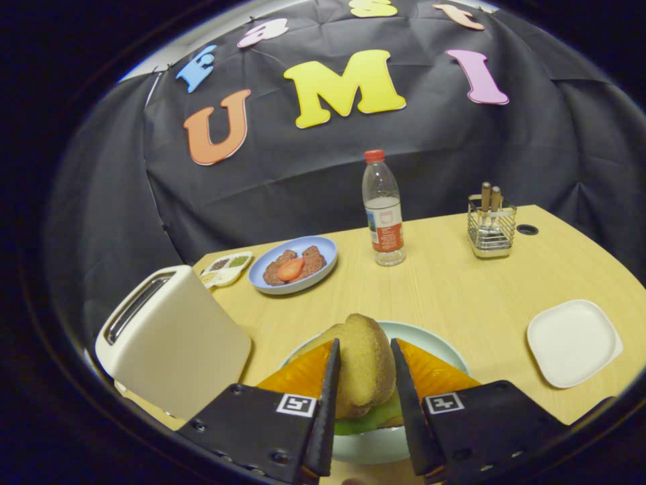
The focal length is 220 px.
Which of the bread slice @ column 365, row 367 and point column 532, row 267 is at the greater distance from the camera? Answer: Point column 532, row 267.
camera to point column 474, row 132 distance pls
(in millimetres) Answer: 481 mm.
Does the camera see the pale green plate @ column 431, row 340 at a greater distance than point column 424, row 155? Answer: Nope.
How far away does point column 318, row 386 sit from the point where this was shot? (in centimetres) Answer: 8.1 cm.
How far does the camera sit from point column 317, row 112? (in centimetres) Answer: 58.5 cm.
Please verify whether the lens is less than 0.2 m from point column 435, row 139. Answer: Nope.
